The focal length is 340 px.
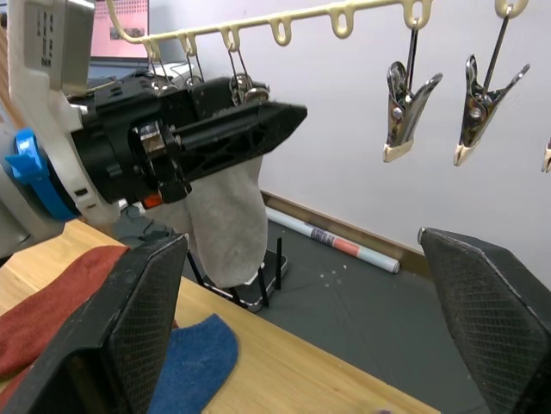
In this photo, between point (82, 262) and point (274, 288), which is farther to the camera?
point (274, 288)

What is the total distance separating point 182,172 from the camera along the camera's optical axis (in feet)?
0.535

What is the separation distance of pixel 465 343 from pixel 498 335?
0.045ft

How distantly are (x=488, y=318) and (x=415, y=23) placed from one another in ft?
0.443

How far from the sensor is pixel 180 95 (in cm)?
16.7

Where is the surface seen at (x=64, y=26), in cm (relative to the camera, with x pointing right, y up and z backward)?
(-8.2, 6.9, -13.0)

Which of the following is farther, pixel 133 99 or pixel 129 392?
pixel 133 99

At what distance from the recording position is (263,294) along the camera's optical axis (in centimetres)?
99.6

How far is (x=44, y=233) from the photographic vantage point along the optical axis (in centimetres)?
16.2

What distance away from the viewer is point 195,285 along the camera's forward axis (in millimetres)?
357

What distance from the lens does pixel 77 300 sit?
35.5 centimetres

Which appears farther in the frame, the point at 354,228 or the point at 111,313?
the point at 354,228

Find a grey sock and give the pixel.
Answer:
(226,219)

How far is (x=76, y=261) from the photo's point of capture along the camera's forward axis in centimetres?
40.3

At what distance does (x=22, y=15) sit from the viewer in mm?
119

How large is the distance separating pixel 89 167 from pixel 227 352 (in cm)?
20.9

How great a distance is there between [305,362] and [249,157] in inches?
7.80

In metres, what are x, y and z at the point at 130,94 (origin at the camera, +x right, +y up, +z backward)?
(-0.066, 0.051, -0.154)
